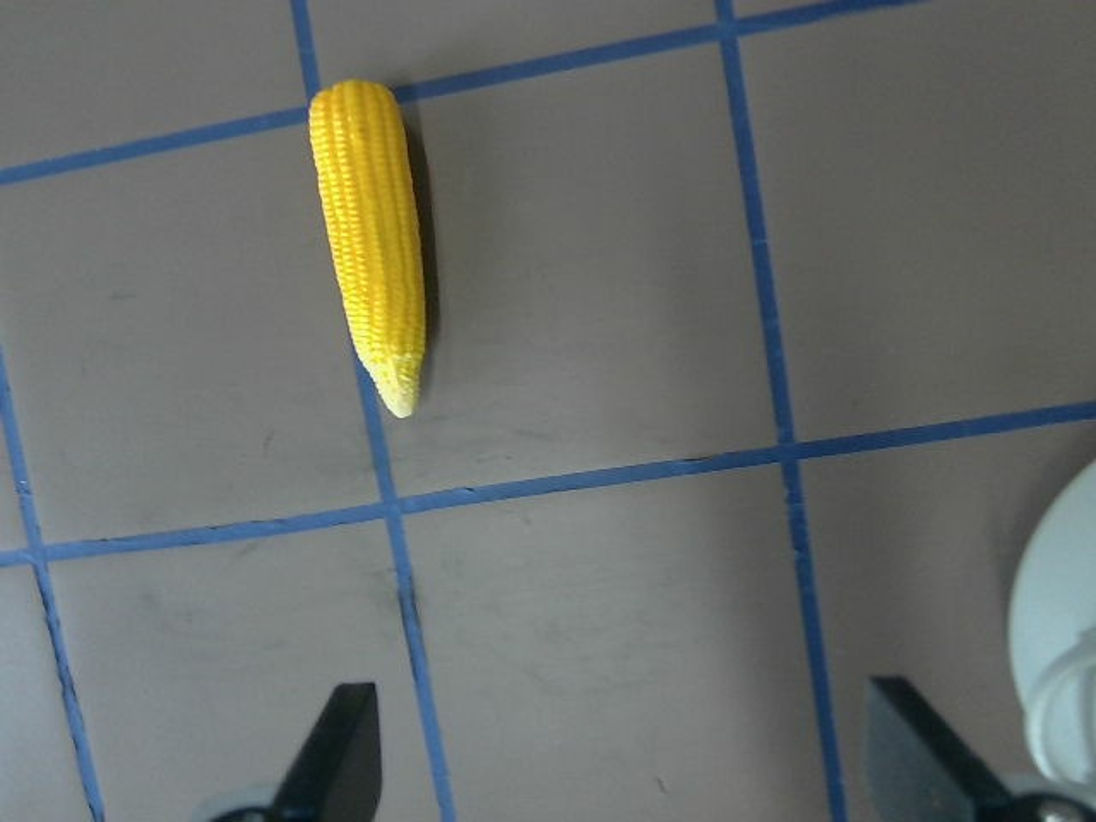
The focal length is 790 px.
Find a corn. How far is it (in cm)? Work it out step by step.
Position in the image: (355, 127)
Edges: (347, 80), (405, 416)
Span in the image = sqrt((405 - 347)**2 + (416 - 80)**2) = 341 px
Actual span ~ 18.7 cm
Distance from the camera = focal length * actual span / span in the image = 790 * 18.7 / 341 = 43.3 cm
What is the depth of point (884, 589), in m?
0.459
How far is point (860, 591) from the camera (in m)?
0.461
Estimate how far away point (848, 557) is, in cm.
46.0
